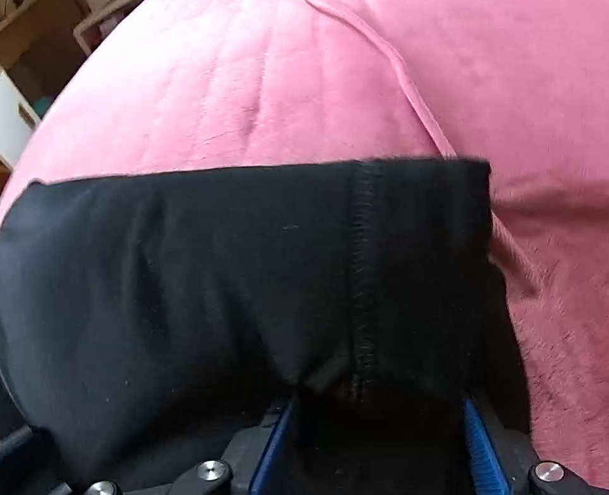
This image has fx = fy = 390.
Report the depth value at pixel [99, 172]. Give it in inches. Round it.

12in

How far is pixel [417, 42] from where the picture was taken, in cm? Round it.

25cm

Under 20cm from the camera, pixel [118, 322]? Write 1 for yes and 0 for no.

1

